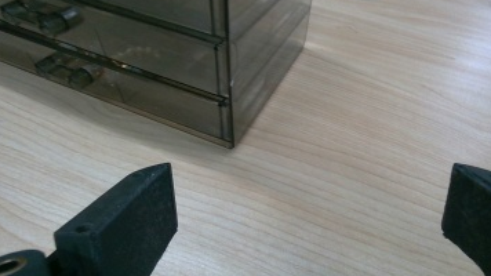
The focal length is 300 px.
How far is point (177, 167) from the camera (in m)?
0.172
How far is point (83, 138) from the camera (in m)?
0.179
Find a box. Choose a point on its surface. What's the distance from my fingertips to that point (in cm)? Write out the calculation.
Where the fingertips would meet: pixel (307, 173), depth ≈ 11.2 cm
Box: pixel (164, 53), depth ≈ 14.7 cm
Forward = object depth - fingertip depth = 14.7 - 11.2 = 3.5 cm
Right of the fingertips ≈ -6.7 cm
Down from the fingertips ≈ -5.7 cm
Straight-line distance = √(forward² + right² + down²) = √(3.5² + (-6.7)² + (-5.7)²) = 9.5 cm
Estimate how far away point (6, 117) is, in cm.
18.4
